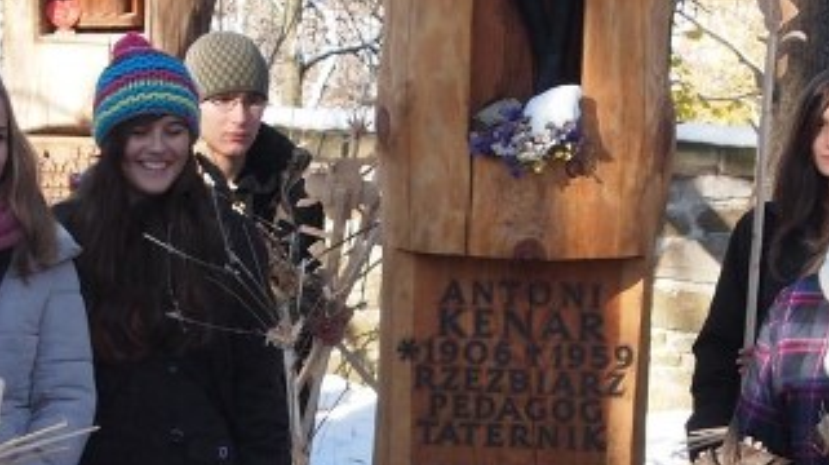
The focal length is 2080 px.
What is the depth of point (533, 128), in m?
5.375
